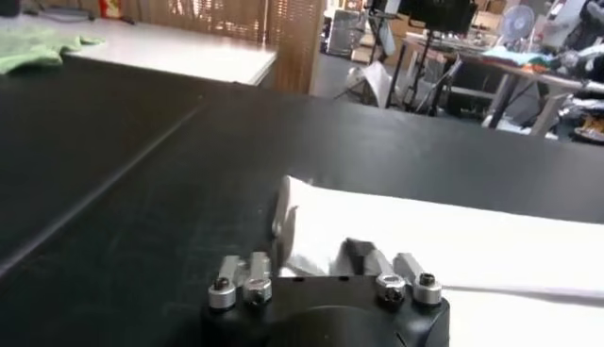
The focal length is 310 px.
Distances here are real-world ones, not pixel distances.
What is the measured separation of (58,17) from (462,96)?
3.895 metres

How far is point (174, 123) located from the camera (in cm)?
38.9

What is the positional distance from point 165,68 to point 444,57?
78.80 inches

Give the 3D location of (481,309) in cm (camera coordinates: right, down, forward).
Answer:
(13.5, 10.2, 23.1)

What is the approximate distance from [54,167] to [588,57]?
9.826 ft

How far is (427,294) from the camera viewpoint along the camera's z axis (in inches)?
6.06

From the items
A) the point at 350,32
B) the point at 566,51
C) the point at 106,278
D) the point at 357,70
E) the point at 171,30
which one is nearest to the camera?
the point at 106,278

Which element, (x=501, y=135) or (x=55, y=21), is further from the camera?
(x=55, y=21)

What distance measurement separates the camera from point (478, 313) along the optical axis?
0.229 metres

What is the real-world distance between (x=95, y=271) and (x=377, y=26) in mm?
3734

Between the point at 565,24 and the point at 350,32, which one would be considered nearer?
the point at 565,24

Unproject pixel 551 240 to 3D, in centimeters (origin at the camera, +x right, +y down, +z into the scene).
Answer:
(21.2, 5.6, 26.1)

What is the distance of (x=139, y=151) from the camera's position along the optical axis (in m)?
0.319

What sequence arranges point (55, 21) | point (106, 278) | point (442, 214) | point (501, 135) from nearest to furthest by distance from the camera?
1. point (106, 278)
2. point (442, 214)
3. point (501, 135)
4. point (55, 21)

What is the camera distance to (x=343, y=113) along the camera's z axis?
51.7 cm

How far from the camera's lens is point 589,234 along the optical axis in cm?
27.3

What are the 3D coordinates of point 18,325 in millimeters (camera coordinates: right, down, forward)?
(-142, 76, 154)

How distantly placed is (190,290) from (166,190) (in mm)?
112

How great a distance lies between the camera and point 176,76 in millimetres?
564

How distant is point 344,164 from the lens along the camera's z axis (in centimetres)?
36.3

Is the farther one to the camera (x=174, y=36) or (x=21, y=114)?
(x=174, y=36)

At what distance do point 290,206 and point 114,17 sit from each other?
3.745 feet

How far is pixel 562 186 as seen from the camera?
15.90 inches
